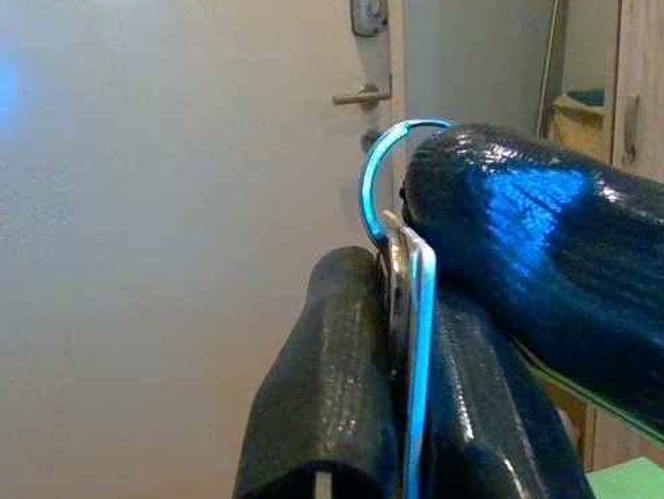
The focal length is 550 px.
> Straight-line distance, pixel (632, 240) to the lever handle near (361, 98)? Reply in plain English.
The distance is about 882 millimeters.
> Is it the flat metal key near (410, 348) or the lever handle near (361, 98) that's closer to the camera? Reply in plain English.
Looks like the flat metal key.
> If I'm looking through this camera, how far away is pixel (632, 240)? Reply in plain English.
About 70 millimeters.
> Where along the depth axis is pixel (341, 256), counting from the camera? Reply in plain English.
Pixel (341, 256) sits about 93 millimeters away.
